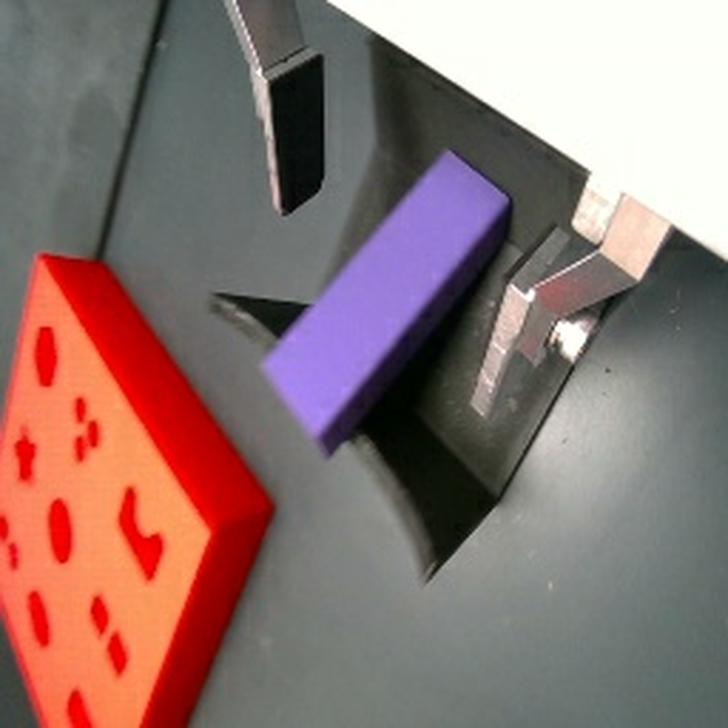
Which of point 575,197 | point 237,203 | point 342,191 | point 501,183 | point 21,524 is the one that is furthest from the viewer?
point 21,524

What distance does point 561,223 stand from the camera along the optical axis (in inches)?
6.34

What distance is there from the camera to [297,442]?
0.261m

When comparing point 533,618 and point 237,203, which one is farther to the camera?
point 237,203

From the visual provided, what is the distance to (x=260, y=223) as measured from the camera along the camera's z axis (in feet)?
0.897

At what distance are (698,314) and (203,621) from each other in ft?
0.898

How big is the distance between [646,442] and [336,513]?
150 mm

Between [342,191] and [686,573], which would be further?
[342,191]

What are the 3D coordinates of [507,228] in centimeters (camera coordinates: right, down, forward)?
(6.3, -4.3, 18.3)

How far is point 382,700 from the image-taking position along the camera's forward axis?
0.233 meters

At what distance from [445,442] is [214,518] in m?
0.125

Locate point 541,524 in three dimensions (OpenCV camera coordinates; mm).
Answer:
(79, 50, 189)

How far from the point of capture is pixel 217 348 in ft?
0.970

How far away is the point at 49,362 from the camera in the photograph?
0.335 meters

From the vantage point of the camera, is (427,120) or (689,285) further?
(427,120)

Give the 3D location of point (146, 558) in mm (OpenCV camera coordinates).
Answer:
(-127, 88, 270)

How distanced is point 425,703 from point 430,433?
104 millimetres

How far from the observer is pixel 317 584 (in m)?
0.255

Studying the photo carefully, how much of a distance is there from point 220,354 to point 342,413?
0.541 ft

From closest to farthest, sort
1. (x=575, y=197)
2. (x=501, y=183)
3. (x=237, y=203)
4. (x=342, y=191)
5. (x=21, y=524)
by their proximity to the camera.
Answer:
(x=575, y=197), (x=501, y=183), (x=342, y=191), (x=237, y=203), (x=21, y=524)

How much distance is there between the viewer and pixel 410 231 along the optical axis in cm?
17.2

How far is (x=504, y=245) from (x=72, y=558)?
31.9 centimetres

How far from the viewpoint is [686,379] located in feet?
0.528
